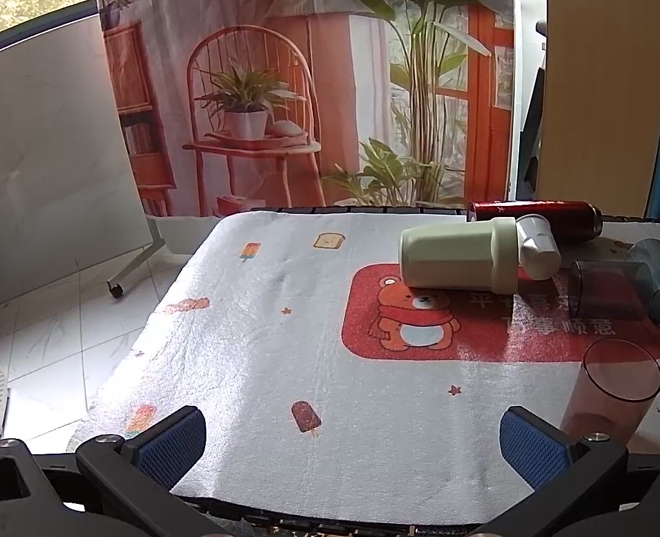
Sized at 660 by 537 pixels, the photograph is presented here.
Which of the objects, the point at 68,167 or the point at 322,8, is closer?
the point at 322,8

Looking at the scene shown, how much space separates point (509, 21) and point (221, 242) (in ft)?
2.528

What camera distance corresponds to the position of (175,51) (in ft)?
3.922

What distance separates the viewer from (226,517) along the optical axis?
0.327 m

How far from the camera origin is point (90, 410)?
1.368 ft

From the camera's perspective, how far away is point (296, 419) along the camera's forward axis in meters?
0.399

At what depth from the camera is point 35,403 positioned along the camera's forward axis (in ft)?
3.695

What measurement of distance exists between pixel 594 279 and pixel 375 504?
0.334 metres

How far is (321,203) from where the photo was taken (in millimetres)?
1304

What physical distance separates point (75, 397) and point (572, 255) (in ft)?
4.196

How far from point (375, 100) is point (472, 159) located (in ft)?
0.917

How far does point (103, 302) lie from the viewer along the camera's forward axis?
1534mm

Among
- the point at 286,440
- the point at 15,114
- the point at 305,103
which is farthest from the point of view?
the point at 15,114

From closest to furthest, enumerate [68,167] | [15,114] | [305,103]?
[305,103] → [15,114] → [68,167]

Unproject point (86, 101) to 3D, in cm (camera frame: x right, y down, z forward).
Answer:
(-92.5, -64.4, 147.6)

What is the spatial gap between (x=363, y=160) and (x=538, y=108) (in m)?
0.555

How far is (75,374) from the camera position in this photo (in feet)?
4.014

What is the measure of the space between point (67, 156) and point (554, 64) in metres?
1.658

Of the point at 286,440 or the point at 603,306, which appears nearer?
the point at 286,440

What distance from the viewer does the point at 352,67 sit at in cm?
105.6

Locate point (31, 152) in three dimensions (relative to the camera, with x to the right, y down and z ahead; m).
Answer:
(-1.153, -0.464, 1.455)

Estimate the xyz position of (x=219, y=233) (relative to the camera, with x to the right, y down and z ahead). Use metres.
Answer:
(-0.178, -0.058, 0.725)

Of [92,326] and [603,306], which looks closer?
[603,306]
